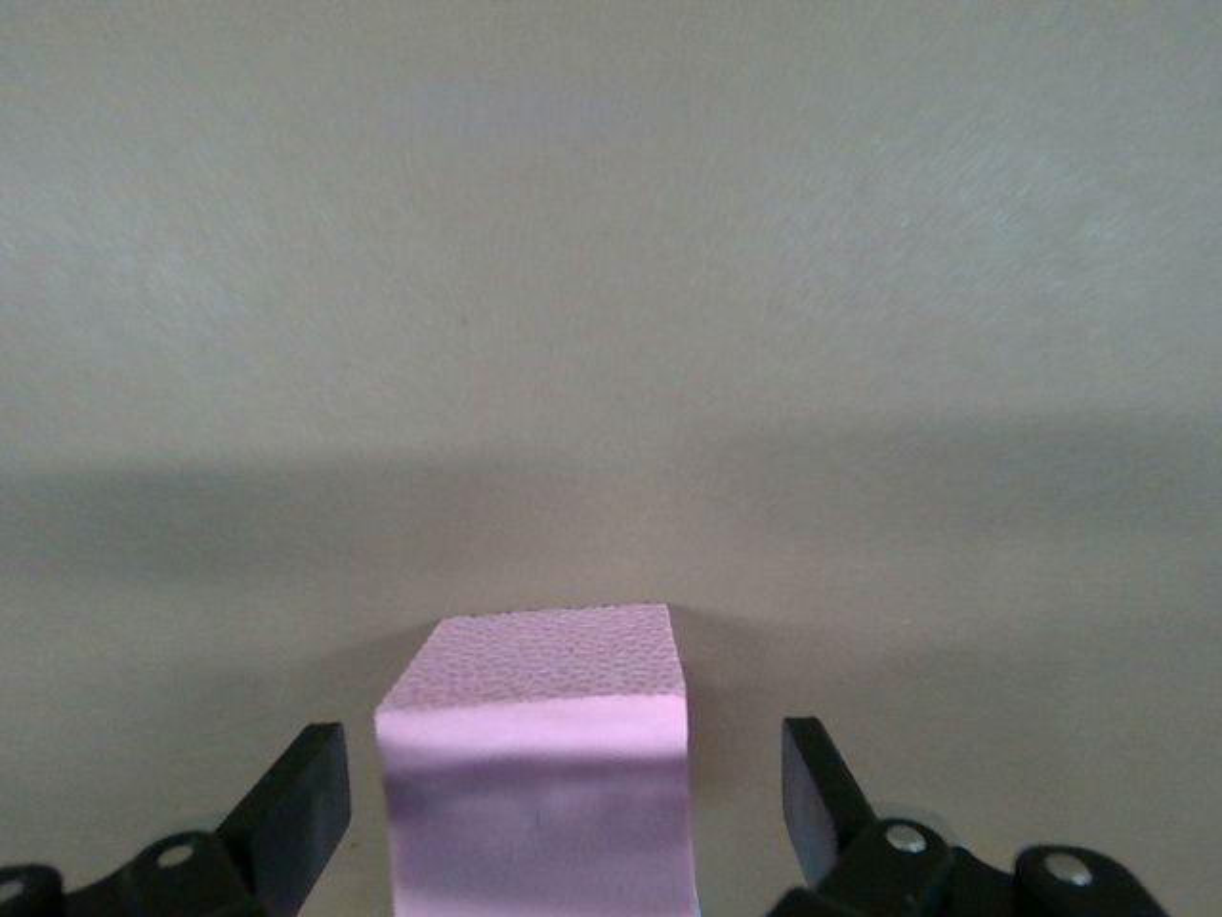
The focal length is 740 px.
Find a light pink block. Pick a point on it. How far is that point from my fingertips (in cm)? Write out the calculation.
Where the fingertips would meet: pixel (566, 730), depth ≈ 16.4 cm
Light pink block: pixel (535, 765), depth ≈ 13.3 cm
Ahead = object depth - fingertip depth = 13.3 - 16.4 = -3.1 cm
Right of the fingertips ≈ -0.4 cm
Down from the fingertips ≈ -0.5 cm
Total distance = √(ahead² + right² + down²) = √((-3.1)² + (-0.4)² + (-0.5)²) = 3.2 cm
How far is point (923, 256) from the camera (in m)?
0.186
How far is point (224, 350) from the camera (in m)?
0.189
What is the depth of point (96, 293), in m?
0.187
